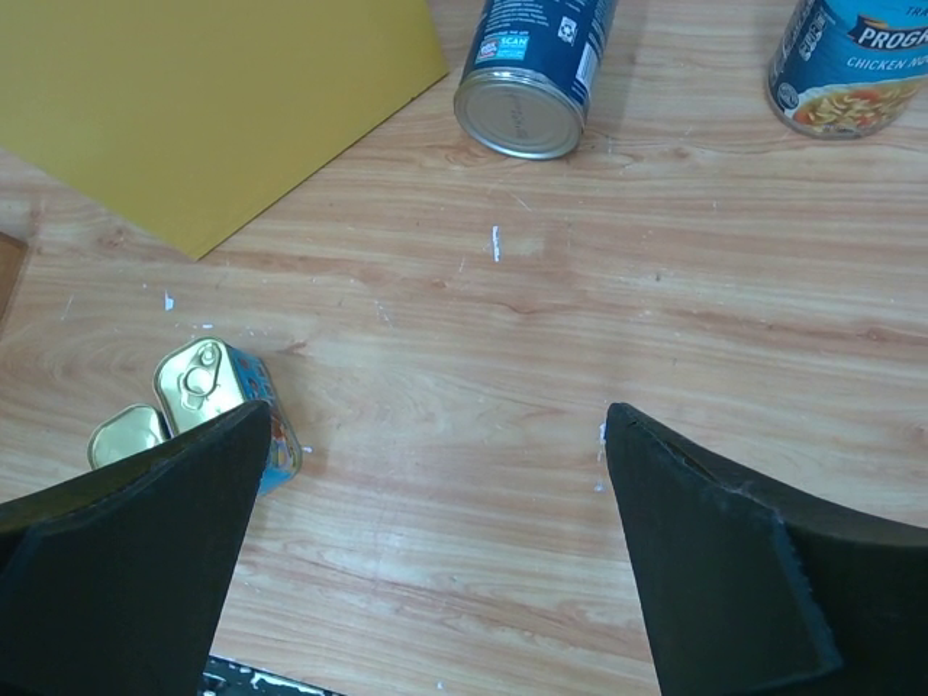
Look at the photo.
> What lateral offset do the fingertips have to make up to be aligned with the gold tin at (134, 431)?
left 19.7 cm
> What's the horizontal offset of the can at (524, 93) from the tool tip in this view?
right 4.3 cm
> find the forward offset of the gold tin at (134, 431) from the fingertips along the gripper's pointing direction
about 10.3 cm
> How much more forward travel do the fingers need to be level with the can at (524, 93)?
about 24.0 cm
